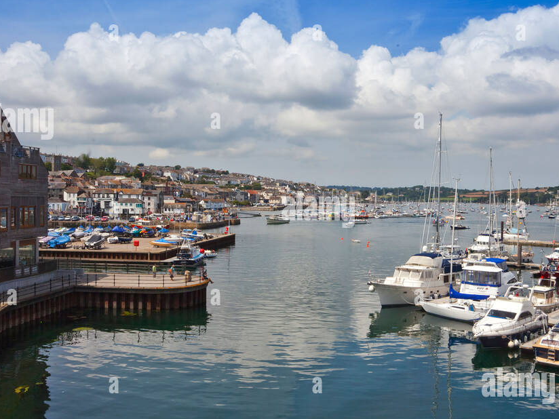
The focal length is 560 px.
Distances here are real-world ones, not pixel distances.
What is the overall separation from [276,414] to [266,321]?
63.2 feet

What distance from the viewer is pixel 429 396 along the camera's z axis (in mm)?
25936

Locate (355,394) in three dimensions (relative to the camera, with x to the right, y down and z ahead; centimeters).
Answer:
(359, 879, 2596)

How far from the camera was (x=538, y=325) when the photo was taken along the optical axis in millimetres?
36479

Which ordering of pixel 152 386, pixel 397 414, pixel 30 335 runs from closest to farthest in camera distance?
1. pixel 397 414
2. pixel 152 386
3. pixel 30 335

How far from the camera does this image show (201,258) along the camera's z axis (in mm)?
76714

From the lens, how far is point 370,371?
1178 inches

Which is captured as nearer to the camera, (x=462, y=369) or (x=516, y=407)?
(x=516, y=407)

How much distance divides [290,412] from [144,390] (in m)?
7.64

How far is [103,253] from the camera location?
71.7 meters

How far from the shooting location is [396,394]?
1033 inches

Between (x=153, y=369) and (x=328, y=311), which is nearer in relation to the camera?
(x=153, y=369)

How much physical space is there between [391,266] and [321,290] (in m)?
23.8

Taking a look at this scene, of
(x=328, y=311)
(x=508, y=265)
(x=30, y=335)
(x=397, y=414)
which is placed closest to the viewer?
(x=397, y=414)

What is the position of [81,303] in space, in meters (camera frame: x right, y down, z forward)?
(-15.83, 7.62, 46.07)

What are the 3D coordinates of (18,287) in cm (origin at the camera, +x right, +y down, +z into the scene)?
(-1852, 561, 4123)

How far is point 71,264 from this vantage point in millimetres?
67974

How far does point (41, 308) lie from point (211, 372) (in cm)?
1773

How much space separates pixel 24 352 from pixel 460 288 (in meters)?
32.1

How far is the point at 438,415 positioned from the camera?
77.0ft

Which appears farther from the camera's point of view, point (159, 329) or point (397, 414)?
point (159, 329)

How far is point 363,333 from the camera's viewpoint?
38.6 m

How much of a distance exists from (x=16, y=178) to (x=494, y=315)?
35741 millimetres
